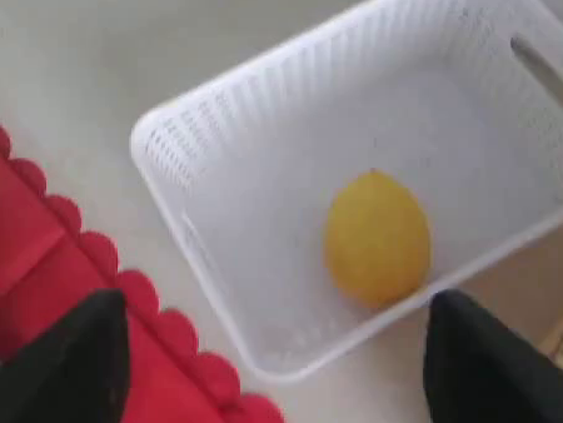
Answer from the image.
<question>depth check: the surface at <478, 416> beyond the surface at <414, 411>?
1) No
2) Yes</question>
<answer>1) No</answer>
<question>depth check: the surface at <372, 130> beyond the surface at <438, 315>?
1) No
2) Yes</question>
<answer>2) Yes</answer>
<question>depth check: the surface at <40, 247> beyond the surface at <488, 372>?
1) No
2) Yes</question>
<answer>2) Yes</answer>
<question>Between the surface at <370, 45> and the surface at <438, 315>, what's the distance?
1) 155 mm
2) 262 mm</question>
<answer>2) 262 mm</answer>
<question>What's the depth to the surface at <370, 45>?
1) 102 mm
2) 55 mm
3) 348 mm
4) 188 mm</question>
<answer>3) 348 mm</answer>
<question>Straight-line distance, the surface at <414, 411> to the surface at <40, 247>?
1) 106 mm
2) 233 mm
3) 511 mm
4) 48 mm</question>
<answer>2) 233 mm</answer>
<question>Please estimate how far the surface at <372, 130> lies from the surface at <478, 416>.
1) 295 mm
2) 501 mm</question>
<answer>1) 295 mm</answer>
